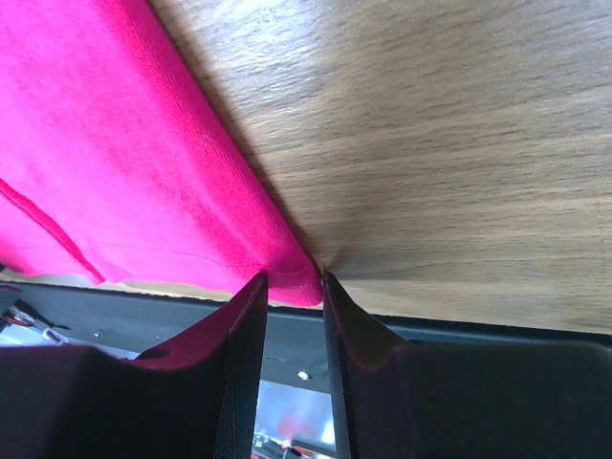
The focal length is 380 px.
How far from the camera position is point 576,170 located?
0.268 feet

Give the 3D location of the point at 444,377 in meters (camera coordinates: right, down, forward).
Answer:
(0.012, 0.013, 0.032)

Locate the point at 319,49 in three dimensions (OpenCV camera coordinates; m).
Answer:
(0.002, -0.038, 0.077)

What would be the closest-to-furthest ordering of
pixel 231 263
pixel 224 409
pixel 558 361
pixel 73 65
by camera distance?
pixel 558 361
pixel 224 409
pixel 73 65
pixel 231 263

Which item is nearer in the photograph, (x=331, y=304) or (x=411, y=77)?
(x=411, y=77)

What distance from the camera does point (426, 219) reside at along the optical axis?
0.108 metres

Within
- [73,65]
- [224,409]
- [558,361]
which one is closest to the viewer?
[558,361]

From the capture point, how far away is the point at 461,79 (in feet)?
0.241

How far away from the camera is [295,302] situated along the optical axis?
0.526ft

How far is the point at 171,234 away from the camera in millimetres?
147

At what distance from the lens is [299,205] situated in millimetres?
121

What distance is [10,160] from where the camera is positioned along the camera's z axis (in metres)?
0.142

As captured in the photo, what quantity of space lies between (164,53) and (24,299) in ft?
1.327

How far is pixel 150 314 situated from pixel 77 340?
0.864ft

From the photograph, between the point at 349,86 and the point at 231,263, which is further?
the point at 231,263

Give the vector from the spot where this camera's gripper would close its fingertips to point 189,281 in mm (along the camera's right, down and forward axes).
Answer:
(-51, 4, 31)

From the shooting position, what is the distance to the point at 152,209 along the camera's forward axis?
0.450 ft

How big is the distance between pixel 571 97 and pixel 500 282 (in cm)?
6.8

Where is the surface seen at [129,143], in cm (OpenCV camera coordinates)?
(-5.4, -2.7, 11.3)

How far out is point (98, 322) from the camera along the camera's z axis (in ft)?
1.161

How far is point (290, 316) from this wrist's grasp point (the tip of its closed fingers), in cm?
5.6

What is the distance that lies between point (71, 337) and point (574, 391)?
1.789 feet

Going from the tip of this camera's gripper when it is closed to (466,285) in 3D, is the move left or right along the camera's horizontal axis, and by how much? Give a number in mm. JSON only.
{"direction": "right", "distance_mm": 60}

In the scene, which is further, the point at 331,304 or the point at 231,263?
the point at 231,263

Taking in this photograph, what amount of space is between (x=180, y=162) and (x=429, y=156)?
2.80 inches

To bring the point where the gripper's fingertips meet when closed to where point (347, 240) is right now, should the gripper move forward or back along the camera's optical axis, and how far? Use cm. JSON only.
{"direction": "back", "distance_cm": 2.1}
